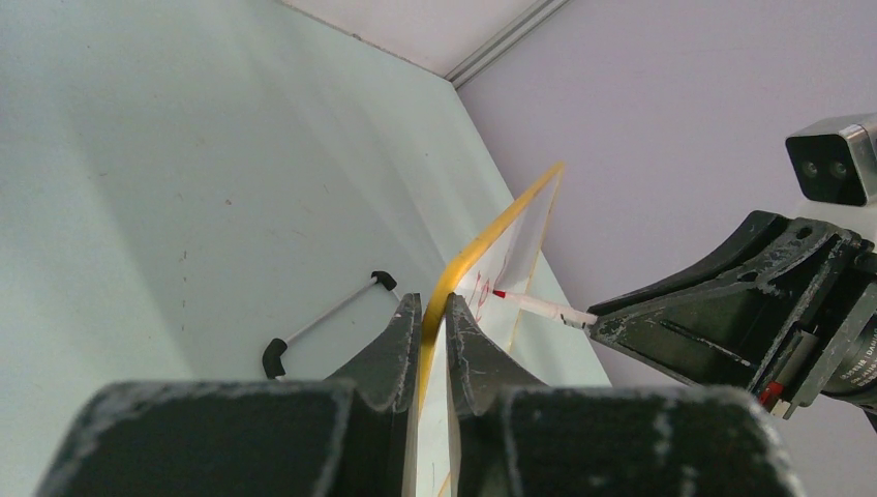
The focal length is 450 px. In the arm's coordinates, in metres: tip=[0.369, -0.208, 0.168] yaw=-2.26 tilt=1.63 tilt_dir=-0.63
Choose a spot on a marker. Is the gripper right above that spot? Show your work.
Marker: at (574, 318)
Where the gripper would land: (197, 439)
Gap right in the picture ≈ 0.106 m
Gap up in the picture ≈ 0.049 m
Picture right, in the arm's axes = (cos(yaw), sin(yaw)) = (cos(-2.26), sin(-2.26)) = (-0.636, -0.772)
Picture up, in the arm's axes = (-sin(yaw), cos(yaw)) = (0.772, -0.636)
Move = gap right × picture right + gap up × picture up = 0.106 × (-0.636, -0.772) + 0.049 × (0.772, -0.636) = (-0.030, -0.113) m
Target = tip + move = (0.369, -0.208) + (-0.030, -0.113) = (0.339, -0.321) m
Distance to move = √((-0.030)² + (-0.113)²) = 0.117 m
Lined up (within 0.02 m)? 0.117 ≥ 0.02, so no
